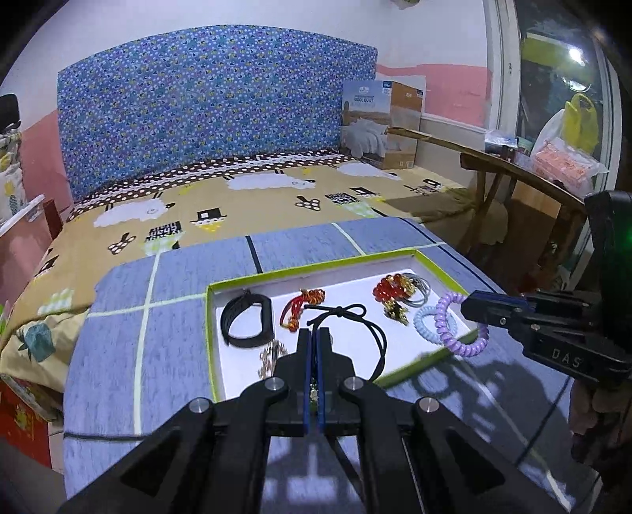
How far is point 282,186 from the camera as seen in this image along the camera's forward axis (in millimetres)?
867

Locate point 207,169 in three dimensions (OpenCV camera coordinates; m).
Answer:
(-0.532, -0.515, 1.070)

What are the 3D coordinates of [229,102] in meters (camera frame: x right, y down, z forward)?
(-0.436, -0.889, 1.001)

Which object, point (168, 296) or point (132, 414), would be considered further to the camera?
point (168, 296)

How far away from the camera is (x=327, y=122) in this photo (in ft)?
4.310

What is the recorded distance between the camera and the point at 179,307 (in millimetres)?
257

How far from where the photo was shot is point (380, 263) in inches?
12.39

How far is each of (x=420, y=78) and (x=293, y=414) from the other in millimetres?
1763

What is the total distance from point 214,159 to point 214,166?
0.257 ft

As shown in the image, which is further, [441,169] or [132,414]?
[441,169]

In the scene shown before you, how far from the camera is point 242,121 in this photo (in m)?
1.100

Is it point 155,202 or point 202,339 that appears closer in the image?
point 202,339

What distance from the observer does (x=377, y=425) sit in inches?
2.26

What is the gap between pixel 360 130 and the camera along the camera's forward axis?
3.996 ft

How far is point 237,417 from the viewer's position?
60 millimetres

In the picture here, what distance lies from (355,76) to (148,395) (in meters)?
1.764

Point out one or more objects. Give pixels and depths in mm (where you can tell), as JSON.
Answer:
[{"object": "cardboard box", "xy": [381, 123], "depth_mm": 1074}, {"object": "black cord bracelet", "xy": [374, 329]}, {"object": "tan sheep-print cover", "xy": [237, 198], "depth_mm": 749}, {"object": "black band", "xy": [247, 322]}, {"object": "wooden bench", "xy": [514, 170]}, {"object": "green-rimmed white tray", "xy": [211, 340], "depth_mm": 197}]

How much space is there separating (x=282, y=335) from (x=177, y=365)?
0.110 m
